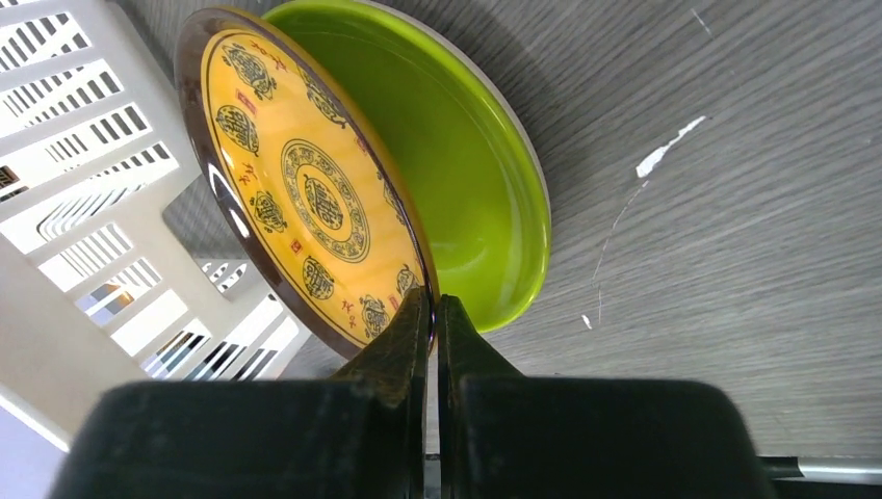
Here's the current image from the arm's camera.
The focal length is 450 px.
**Question:** So, is the green plate at (490, 188) more than 5.1cm away from the straight line the gripper's pointing along? Write 1 for yes and 0 for no.
**Answer:** 0

**Question:** Given that the green plate at (490, 188) won't move, must the yellow patterned plate at (312, 207) go left or right to reach it?
**Answer:** right

**Question:** Does pushing the gripper 3cm ahead make its fingertips overshoot the yellow patterned plate at (312, 207)? Write 1 for yes and 0 for no.
**Answer:** 0

